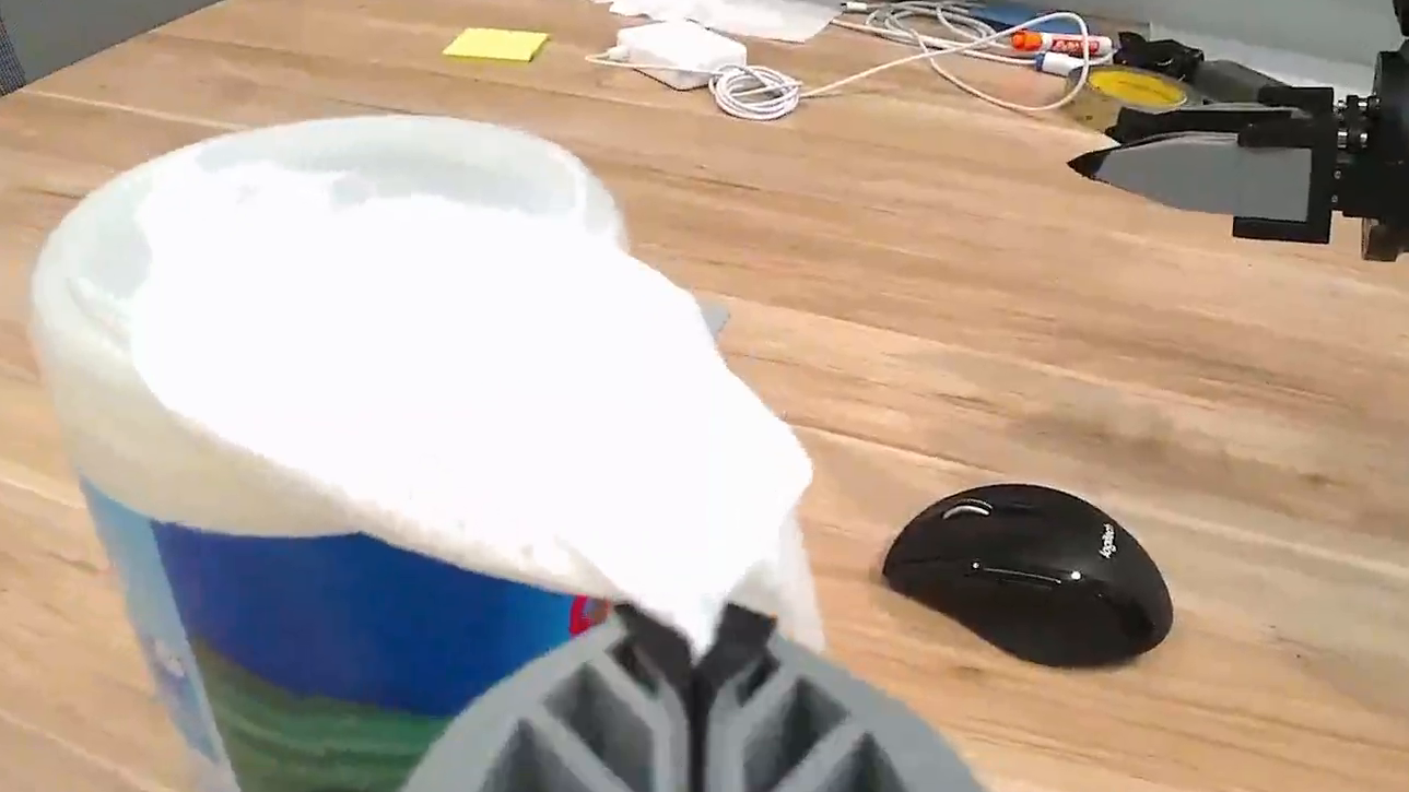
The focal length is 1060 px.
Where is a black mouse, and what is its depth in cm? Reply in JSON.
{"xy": [1033, 569], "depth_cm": 37.4}
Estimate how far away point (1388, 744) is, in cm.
35.4
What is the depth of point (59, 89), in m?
0.813
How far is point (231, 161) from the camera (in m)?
0.203
